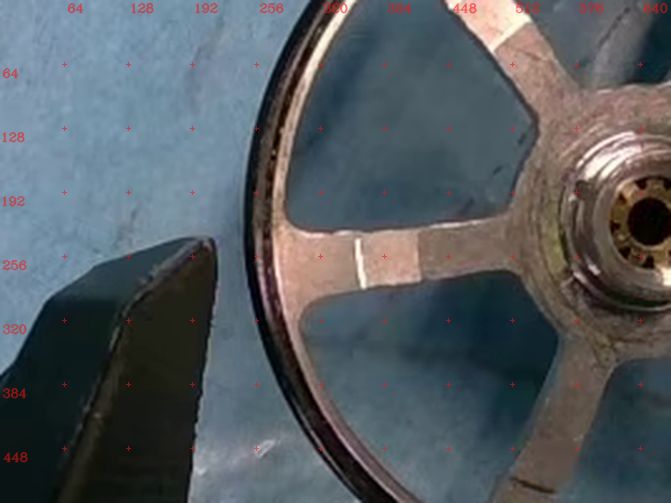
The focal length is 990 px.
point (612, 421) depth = 12.9 cm
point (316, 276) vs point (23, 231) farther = point (23, 231)
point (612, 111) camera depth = 10.6 cm
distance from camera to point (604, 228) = 10.4 cm
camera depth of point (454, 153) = 13.4 cm
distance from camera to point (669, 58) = 12.8 cm
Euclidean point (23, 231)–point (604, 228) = 8.7 cm
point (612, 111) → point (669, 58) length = 2.8 cm
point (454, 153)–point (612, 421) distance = 4.1 cm
